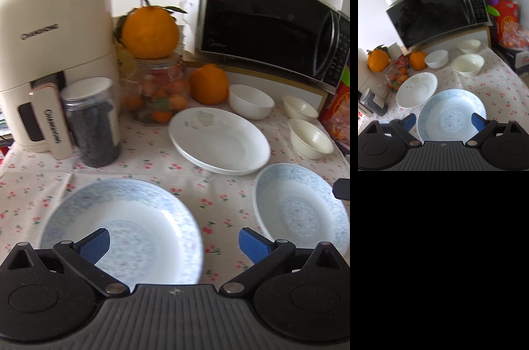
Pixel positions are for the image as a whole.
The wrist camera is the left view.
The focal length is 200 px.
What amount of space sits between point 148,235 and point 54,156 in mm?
178

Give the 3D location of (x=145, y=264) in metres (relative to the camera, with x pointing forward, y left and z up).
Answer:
(0.198, 0.032, -0.096)

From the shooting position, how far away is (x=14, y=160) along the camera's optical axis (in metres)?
0.297

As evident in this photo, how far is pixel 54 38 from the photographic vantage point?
187mm

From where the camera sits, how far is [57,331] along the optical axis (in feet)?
0.110

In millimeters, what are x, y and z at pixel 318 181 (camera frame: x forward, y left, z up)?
(276, -243, -8)

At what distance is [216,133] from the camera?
369 millimetres

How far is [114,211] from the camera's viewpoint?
9.35 inches

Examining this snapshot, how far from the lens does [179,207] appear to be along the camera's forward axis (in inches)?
8.80

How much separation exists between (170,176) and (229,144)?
0.135m

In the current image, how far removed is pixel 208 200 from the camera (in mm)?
268

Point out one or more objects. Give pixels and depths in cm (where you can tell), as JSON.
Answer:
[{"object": "microwave", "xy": [270, 40], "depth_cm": 37.0}, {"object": "white bowl", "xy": [251, 101]}, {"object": "white plate", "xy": [219, 140], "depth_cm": 35.7}, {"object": "dark-filled jar", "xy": [92, 124], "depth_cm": 24.4}, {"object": "glass fruit jar", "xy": [157, 94]}, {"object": "cream air fryer", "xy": [46, 81], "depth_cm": 20.7}]

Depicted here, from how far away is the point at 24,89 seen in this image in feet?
0.693

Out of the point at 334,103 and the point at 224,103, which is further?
the point at 334,103

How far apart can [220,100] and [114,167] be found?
294mm

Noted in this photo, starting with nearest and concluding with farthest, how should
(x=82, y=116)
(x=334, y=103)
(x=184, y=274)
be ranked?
(x=184, y=274) → (x=82, y=116) → (x=334, y=103)

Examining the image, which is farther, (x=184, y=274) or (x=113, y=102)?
(x=113, y=102)

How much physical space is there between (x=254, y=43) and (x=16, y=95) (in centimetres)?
49.8
